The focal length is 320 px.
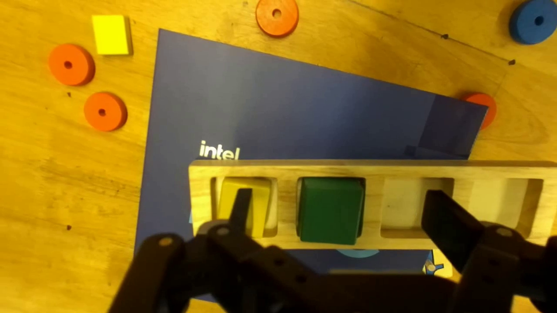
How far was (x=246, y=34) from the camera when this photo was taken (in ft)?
0.945

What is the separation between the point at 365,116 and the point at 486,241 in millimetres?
95

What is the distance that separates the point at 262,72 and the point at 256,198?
71 mm

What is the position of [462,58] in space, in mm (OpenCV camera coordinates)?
(167, -91, 292)

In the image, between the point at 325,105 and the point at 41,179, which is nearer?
the point at 325,105

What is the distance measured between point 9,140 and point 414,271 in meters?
0.387

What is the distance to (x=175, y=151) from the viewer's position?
19.3 cm

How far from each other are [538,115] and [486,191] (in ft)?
0.580

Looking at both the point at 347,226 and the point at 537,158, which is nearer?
the point at 347,226

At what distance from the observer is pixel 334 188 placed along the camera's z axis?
0.572 feet

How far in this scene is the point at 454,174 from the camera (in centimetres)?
18.2

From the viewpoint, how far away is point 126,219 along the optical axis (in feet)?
1.119

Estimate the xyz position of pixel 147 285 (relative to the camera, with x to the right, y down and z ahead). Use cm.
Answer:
(-3.6, 3.5, 8.7)

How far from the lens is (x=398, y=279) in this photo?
0.307 feet

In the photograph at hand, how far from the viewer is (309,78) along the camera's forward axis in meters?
0.180

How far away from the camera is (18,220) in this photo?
34.3 cm

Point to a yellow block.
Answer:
[262,196]

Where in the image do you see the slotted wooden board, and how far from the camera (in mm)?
(287,204), 189 mm

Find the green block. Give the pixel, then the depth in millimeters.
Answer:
(331,211), 176 millimeters

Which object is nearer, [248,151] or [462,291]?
[462,291]
